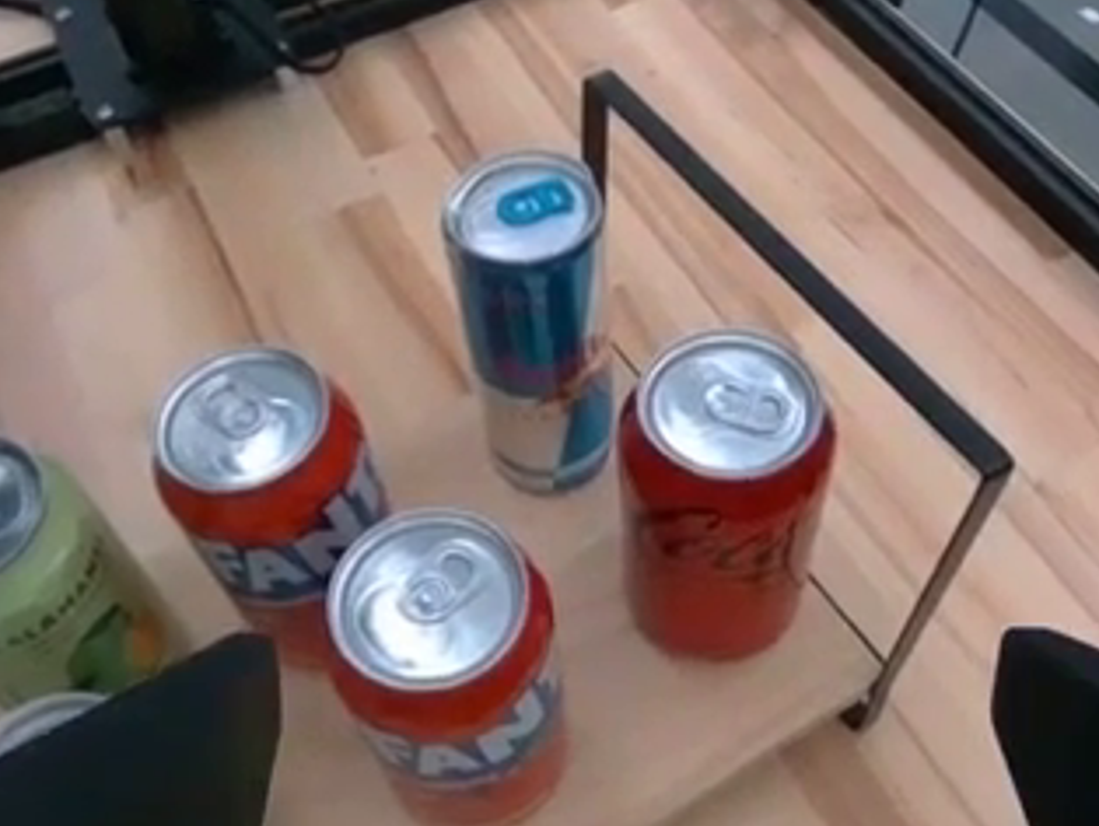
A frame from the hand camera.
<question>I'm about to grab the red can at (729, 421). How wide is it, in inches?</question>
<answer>Best guess: 2.4 inches.</answer>
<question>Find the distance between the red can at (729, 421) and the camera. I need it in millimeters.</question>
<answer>Maybe 330 millimeters.</answer>
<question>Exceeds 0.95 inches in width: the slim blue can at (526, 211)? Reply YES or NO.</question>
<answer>YES.</answer>
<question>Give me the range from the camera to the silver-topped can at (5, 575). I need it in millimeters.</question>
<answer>About 326 millimeters from the camera.</answer>
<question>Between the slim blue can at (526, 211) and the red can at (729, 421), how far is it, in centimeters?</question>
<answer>10.0 centimeters</answer>
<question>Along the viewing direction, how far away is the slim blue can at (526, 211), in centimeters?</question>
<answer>The camera is 37.0 centimeters from the slim blue can at (526, 211).</answer>
